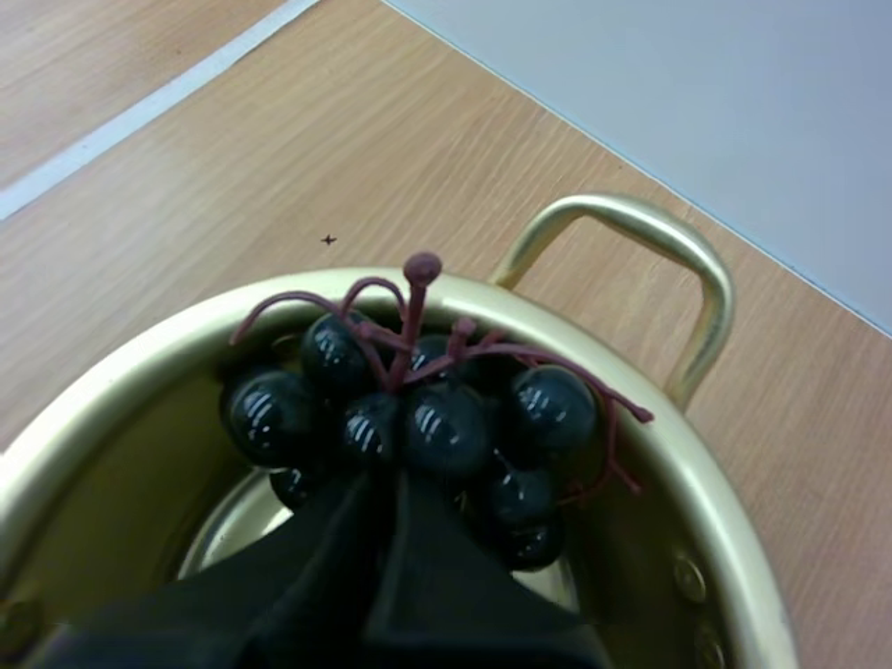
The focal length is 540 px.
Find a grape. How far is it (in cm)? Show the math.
Position in the image: (418, 424)
Opposite edges: (447, 476), (453, 382)
Span in pixels = sqrt((453 - 447)**2 + (476 - 382)**2) = 94 px
True span ~ 1.8 cm
Distance = focal length * true span / span in pixels = 540 * 1.8 / 94 = 10.3 cm
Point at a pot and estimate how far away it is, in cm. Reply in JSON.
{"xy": [127, 375], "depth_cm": 11.5}
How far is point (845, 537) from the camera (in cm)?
18.0
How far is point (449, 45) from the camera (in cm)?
25.9
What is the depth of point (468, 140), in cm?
23.6
